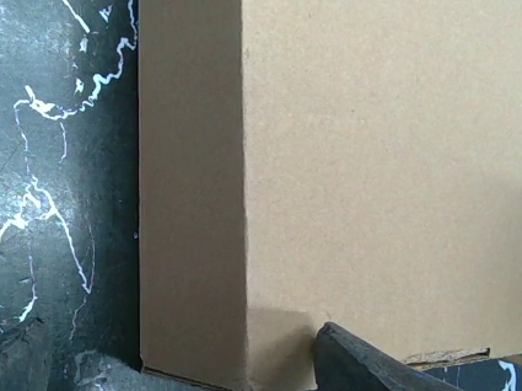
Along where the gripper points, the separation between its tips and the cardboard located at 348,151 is 5 centimeters.
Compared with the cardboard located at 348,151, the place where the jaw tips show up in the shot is lower.
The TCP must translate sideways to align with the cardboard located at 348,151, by 5 centimeters to the right.
